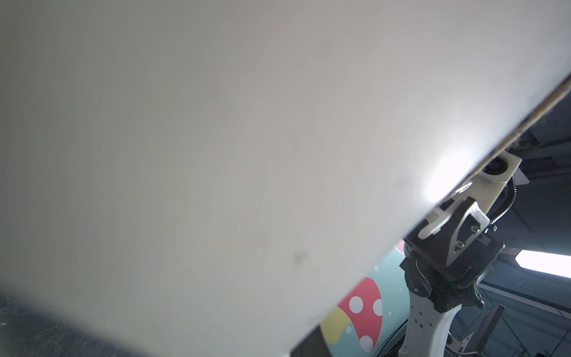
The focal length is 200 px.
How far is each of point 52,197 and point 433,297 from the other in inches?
16.64

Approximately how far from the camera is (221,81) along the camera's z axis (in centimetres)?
2.6

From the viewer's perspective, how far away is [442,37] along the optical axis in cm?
3.7

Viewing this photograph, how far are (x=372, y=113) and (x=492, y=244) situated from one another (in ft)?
0.900

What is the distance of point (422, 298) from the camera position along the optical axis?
32.7cm

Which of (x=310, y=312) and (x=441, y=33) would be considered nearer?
(x=441, y=33)

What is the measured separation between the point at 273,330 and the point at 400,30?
79 millimetres

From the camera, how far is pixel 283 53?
0.027 metres

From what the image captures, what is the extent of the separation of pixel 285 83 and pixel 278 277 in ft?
0.115

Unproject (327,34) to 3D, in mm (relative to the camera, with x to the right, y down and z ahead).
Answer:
(6, -19, 29)

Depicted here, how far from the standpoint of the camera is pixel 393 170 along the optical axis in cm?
4.5

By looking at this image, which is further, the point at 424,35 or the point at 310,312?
the point at 310,312

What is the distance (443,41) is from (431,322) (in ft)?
1.430

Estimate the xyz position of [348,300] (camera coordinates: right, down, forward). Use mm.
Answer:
(195, 387, 648)

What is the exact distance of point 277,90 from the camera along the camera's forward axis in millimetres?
29

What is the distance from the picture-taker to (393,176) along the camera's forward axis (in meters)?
0.046

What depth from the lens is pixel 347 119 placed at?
35 millimetres

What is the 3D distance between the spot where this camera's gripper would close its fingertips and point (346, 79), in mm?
91

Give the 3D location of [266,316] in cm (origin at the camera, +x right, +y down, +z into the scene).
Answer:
(-0.7, 4.1, 6.1)

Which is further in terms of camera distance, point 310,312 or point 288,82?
point 310,312

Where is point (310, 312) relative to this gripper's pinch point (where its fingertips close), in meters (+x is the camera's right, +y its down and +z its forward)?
(0.008, -0.006, -0.027)

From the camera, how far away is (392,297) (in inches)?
25.74

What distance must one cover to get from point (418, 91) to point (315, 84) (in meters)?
0.024
